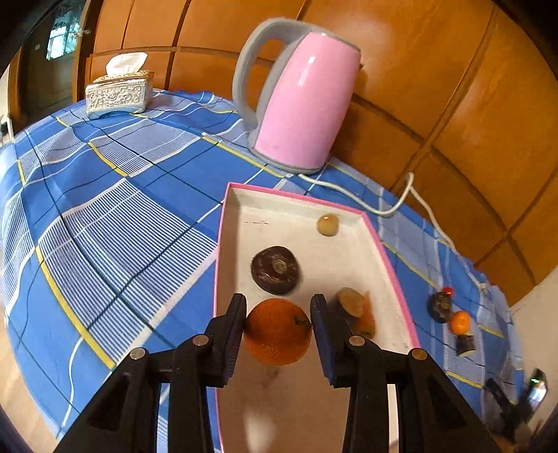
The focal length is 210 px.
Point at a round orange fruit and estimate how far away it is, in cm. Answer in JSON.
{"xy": [278, 331], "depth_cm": 9.8}
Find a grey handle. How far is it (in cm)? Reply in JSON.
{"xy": [245, 71], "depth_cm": 22.5}
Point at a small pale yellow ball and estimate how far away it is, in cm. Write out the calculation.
Position in the image: (328, 225)
Opposite edges: (316, 225), (339, 225)
Size in pixels = 339 − 316 = 23 px
Physical size ≈ 2.9 cm
Depth = focal length × physical size / size in pixels = 210 × 2.9 / 23 = 26.5 cm
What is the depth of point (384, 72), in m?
0.304
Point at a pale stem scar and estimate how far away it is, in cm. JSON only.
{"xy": [279, 267], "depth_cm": 18.2}
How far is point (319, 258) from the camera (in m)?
0.238
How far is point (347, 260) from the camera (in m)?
0.251
